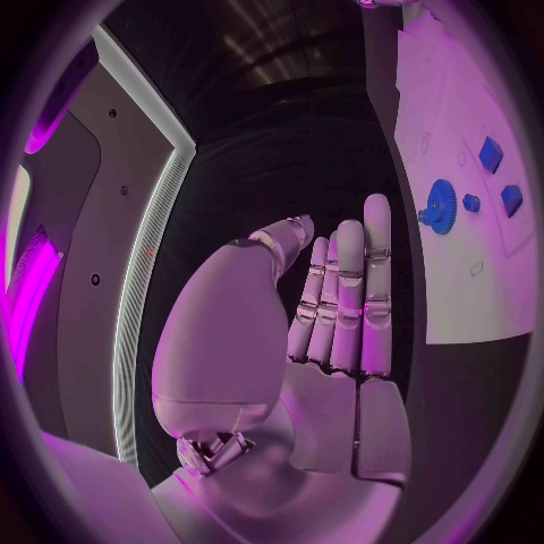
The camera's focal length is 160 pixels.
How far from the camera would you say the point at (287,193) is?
From the viewpoint of this photo, the point at (287,193) is 0.785 meters away.
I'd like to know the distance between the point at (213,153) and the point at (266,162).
The point at (213,153) and the point at (266,162) are 0.674 meters apart.
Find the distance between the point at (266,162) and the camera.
In camera coordinates, the point at (266,162) has a depth of 0.895 meters.
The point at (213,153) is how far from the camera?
The depth of the point at (213,153) is 1.197 meters.
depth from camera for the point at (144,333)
The camera sees the point at (144,333) at a depth of 1.144 meters.
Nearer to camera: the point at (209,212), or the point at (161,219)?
Of the point at (161,219) and the point at (209,212), the one nearer the lens is the point at (209,212).
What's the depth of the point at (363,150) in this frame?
The estimated depth of the point at (363,150) from the camera is 0.668 meters.
